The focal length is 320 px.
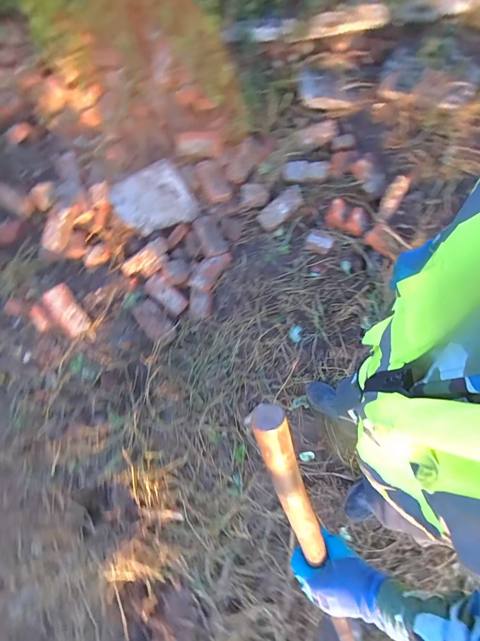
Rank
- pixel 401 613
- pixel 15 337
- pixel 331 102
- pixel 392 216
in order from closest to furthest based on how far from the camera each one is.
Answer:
pixel 401 613
pixel 15 337
pixel 392 216
pixel 331 102

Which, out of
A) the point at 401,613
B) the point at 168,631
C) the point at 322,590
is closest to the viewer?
the point at 401,613

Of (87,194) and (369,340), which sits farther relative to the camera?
(87,194)

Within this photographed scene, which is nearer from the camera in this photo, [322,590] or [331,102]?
[322,590]

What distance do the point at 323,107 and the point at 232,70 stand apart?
0.541m

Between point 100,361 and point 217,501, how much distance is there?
81.2cm

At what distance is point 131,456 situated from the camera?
4.307 feet

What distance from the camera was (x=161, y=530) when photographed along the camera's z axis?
122.4cm

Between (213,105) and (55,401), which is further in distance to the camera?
(213,105)

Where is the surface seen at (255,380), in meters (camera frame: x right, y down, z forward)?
(0.067, 0.262, 1.390)

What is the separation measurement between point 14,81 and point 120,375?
1841 millimetres

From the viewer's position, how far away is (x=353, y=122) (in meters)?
1.826

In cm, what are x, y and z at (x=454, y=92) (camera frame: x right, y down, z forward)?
(104.3, -110.3, 154.7)

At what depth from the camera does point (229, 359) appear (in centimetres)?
147.4

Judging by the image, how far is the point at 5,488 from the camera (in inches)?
52.14

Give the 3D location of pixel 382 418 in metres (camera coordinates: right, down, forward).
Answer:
(0.145, 0.100, 0.325)

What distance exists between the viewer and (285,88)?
5.769ft

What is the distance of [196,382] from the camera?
1460 millimetres

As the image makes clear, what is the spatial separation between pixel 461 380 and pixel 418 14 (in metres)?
2.617

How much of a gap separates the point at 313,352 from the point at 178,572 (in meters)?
0.986

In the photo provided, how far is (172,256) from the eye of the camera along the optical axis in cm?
169.3

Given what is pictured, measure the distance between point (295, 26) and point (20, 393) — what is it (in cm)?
243.7

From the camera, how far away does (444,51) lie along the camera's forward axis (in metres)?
1.672
